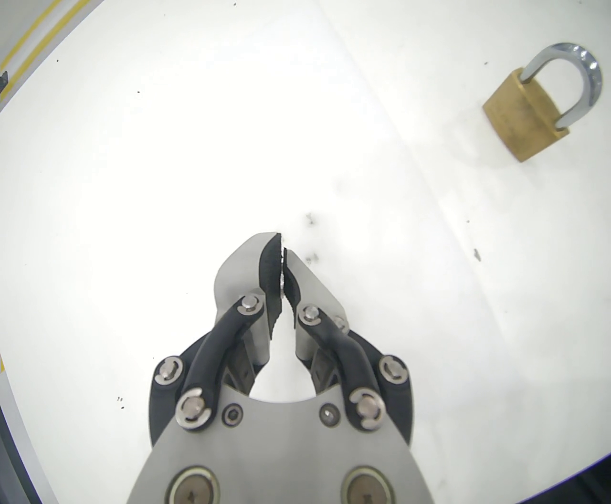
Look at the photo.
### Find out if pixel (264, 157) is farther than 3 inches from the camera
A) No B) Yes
B

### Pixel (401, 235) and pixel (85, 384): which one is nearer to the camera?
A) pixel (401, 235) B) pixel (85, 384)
A

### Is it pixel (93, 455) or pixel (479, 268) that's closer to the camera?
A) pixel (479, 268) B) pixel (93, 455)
A

